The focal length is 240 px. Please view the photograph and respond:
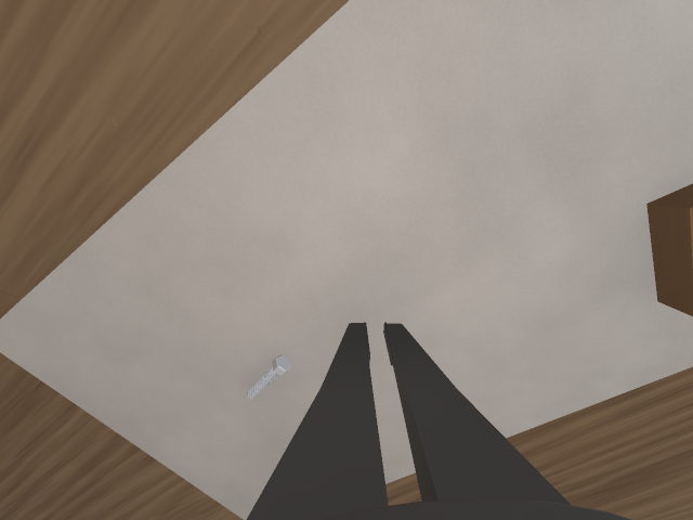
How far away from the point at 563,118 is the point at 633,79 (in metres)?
0.021

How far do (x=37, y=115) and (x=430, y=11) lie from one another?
0.136 m

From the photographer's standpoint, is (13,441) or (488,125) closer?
(488,125)

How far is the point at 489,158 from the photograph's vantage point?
0.084 meters

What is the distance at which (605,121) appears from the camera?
0.262 feet

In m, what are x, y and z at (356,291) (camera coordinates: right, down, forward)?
(0.004, 0.014, 0.104)

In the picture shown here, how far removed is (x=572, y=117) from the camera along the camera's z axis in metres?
0.080

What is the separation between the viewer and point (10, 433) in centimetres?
14.4

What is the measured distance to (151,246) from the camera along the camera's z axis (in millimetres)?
98

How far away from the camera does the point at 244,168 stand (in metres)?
0.087

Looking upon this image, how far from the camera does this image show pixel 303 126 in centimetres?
8.2

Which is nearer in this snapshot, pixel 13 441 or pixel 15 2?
pixel 15 2

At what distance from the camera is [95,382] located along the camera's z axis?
0.409 ft

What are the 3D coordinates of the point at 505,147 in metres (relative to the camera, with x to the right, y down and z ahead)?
(0.055, -0.039, 0.083)

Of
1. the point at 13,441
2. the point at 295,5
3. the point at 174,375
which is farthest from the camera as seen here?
the point at 13,441

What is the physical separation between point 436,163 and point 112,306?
0.150 metres

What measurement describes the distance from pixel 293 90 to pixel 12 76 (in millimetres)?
95

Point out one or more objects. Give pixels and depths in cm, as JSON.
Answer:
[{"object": "bolt", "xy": [277, 368], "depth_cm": 10.9}]
